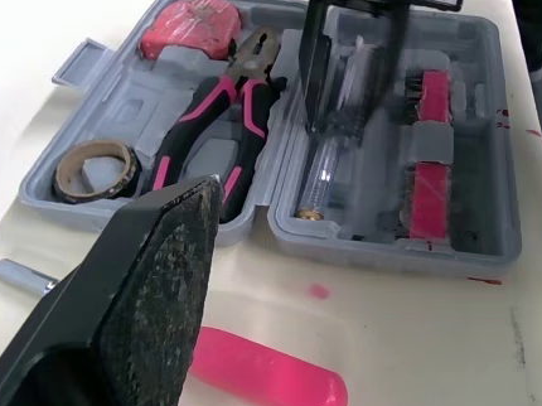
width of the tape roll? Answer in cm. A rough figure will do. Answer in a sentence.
The estimated width of the tape roll is 4 cm.
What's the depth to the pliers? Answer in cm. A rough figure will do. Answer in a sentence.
The depth at the pliers is 29 cm.
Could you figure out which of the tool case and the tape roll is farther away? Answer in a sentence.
Between the tool case and the tape roll, the more distant from the lens is the tool case.
